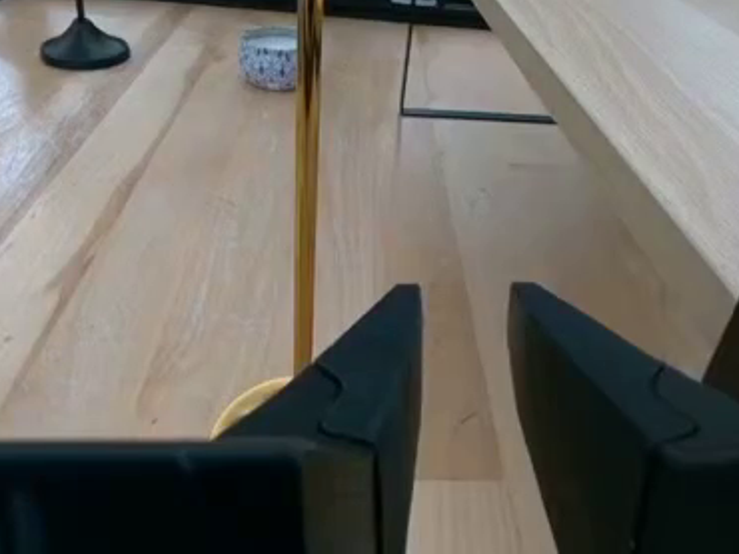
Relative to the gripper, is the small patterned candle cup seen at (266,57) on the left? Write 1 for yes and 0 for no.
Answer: 1
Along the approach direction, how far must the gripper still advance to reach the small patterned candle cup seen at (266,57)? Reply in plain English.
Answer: 40.8 cm.
